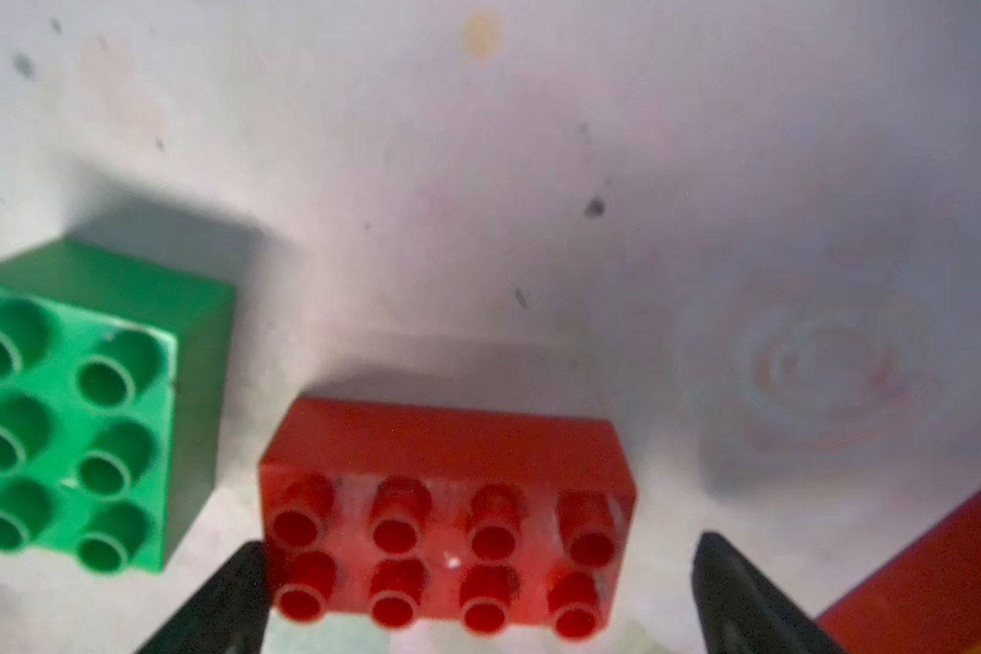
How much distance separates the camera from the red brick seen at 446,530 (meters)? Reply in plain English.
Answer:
Roughly 0.088 m from the viewpoint.
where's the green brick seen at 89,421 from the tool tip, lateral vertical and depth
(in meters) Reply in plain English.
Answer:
I'd say 0.063 m to the left, 0.031 m up and 0.000 m forward.
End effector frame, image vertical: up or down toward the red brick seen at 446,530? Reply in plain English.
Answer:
I'd say up.
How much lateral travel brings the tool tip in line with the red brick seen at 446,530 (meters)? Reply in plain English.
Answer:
Probably 0.004 m to the left.
